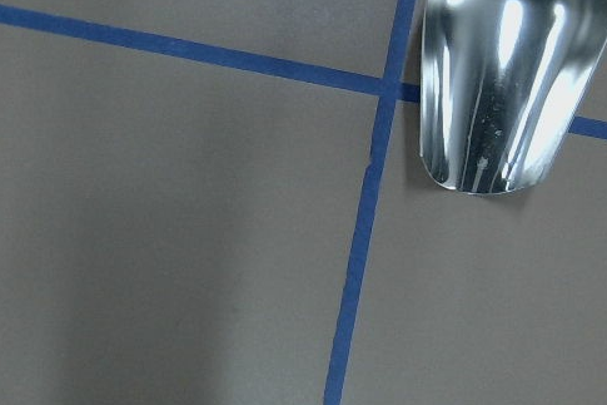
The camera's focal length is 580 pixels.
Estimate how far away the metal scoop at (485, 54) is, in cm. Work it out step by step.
True size ≈ 8.9 cm
Opposite edges: (420, 52), (599, 58)
Size in the image = √((599 − 420)² + (58 − 52)²) = 179 px
Distance from the camera = focal length × true size / size in the image = 580 × 8.9 / 179 = 28.8 cm
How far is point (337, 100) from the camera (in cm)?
32.2
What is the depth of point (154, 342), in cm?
32.0
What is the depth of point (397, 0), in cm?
32.2
